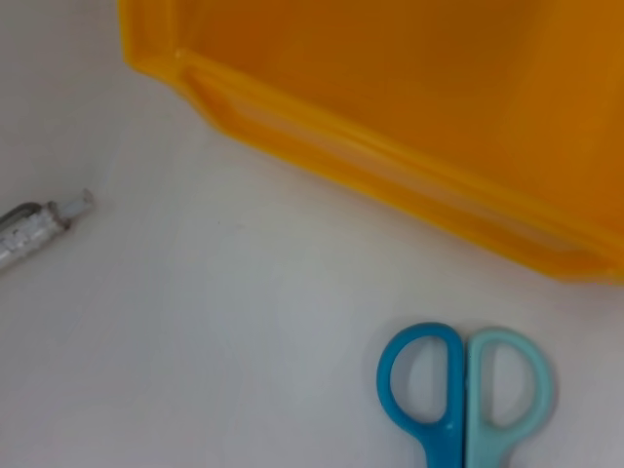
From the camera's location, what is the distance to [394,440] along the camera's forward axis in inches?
7.47

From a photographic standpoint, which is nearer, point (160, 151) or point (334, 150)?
point (334, 150)

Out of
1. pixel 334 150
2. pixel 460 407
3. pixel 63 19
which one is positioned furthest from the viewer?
pixel 63 19

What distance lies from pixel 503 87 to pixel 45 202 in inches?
6.37

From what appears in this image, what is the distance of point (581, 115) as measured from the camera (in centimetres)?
19.9

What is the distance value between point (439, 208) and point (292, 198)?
56 mm

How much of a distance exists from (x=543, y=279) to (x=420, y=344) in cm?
4.6

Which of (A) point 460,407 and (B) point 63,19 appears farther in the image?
(B) point 63,19

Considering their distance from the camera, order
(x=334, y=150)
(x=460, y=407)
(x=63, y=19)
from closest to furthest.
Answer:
(x=334, y=150), (x=460, y=407), (x=63, y=19)

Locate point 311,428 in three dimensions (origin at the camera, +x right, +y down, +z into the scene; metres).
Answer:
(-0.002, 0.062, 0.191)

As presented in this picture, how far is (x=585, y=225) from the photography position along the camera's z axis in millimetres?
139

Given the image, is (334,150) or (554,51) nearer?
(334,150)

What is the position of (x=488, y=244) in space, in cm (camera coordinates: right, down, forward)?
(4.8, 0.2, 16.8)

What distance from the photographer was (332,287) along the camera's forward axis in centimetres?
19.7

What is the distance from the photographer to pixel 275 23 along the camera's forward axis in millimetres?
202

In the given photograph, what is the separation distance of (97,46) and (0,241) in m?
0.076

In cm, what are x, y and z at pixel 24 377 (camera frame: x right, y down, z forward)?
(-9.7, 4.7, 19.8)

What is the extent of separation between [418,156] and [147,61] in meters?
0.070

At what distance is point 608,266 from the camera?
139 mm

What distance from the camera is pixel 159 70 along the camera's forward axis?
146 millimetres

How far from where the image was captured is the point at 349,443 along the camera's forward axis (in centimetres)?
19.0

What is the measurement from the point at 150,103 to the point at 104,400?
10.2cm

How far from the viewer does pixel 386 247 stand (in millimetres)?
198
